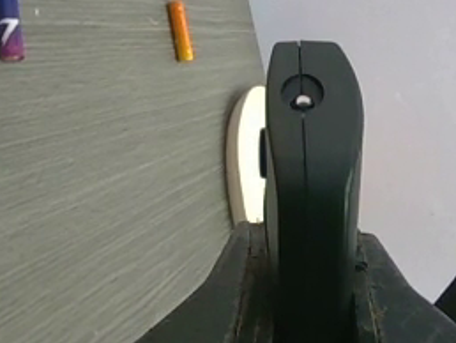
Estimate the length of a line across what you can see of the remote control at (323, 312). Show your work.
Physical size ≈ 1.2 cm
Edge pixels: (273, 312), (354, 312)
Apparent size = 354 - 273 = 81 px
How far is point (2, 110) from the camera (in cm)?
29.4
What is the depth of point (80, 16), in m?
0.372
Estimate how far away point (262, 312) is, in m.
0.098
